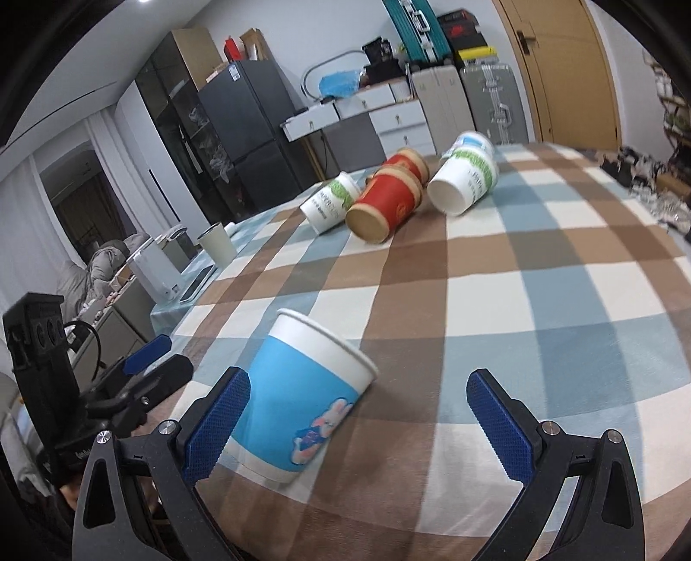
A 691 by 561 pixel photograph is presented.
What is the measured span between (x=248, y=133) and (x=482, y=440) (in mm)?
2270

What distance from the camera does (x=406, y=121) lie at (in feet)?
4.641

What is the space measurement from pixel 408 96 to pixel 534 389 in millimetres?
1839

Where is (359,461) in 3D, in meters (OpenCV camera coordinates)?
(0.001, 0.094, 0.133)

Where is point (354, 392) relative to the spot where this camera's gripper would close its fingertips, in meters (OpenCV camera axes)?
(-0.003, 0.017, 0.016)

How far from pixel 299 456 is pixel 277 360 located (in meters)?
0.055

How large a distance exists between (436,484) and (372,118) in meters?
1.863

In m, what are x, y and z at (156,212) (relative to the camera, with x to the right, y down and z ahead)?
(-2.470, -1.052, 2.441)

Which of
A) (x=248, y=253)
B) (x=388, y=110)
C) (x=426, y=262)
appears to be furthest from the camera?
(x=388, y=110)

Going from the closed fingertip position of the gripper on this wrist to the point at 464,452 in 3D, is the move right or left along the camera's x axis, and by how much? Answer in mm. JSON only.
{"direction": "right", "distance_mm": 56}

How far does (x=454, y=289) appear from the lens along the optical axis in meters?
0.208

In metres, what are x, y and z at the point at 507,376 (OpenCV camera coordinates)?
(0.090, 0.047, 0.137)

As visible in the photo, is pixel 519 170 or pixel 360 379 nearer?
pixel 360 379

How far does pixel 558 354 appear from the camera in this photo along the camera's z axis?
0.424 ft

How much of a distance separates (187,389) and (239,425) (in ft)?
0.575

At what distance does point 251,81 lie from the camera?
1.391 m

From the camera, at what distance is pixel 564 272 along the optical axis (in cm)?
17.0

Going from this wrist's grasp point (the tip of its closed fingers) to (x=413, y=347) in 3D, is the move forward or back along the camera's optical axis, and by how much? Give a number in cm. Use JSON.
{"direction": "forward", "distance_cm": 5.2}

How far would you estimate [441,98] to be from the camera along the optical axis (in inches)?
48.66

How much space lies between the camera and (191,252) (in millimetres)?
1403

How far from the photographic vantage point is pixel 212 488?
0.139 meters

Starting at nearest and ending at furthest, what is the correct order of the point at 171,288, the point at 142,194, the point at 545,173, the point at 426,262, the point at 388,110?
the point at 426,262 < the point at 545,173 < the point at 171,288 < the point at 388,110 < the point at 142,194

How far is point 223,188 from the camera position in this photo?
2.253m

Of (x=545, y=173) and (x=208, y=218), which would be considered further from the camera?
(x=208, y=218)

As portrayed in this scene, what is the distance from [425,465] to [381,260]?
0.206 metres

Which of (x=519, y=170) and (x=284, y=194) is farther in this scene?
(x=284, y=194)

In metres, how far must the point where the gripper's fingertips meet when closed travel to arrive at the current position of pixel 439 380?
0.058
